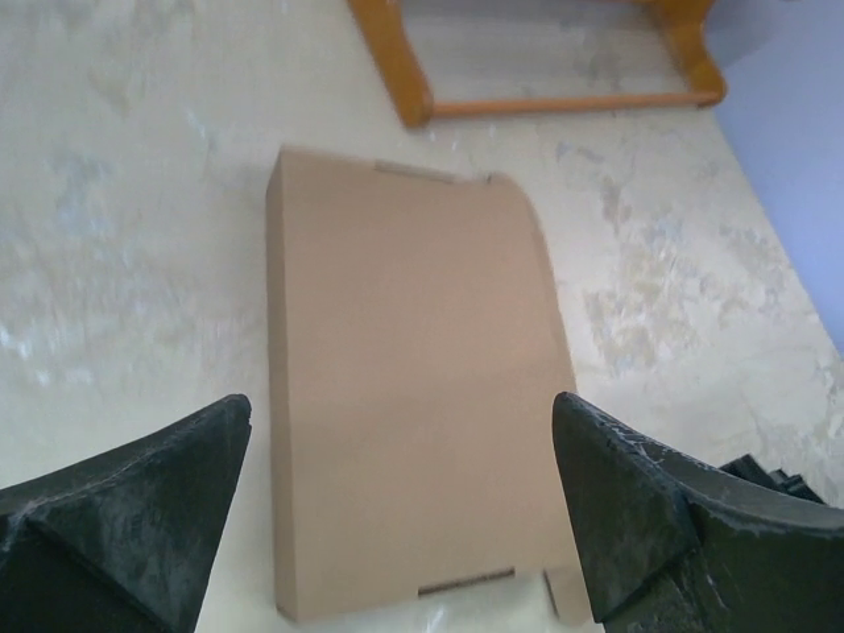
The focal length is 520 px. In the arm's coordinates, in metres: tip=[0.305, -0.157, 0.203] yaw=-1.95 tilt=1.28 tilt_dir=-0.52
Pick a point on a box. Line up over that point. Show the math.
Box: at (420, 365)
Spot straight below the gripper: (298, 466)
Gap right in the image ≈ 0.065 m
Gap up in the image ≈ 0.060 m
Image right, in the arm's axes = (cos(yaw), sin(yaw)) = (cos(-1.95), sin(-1.95)) = (-0.370, -0.929)
Image up, in the arm's axes = (-sin(yaw), cos(yaw)) = (0.929, -0.370)
Move = gap right × image right + gap up × image up = 0.065 × (-0.370, -0.929) + 0.060 × (0.929, -0.370) = (0.032, -0.083) m
Target = tip + move = (0.305, -0.157) + (0.032, -0.083) = (0.337, -0.240) m
Distance to move = √(0.032² + (-0.083)²) = 0.089 m
Lined up already (within 0.02 m)? 0.089 ≥ 0.02, so no
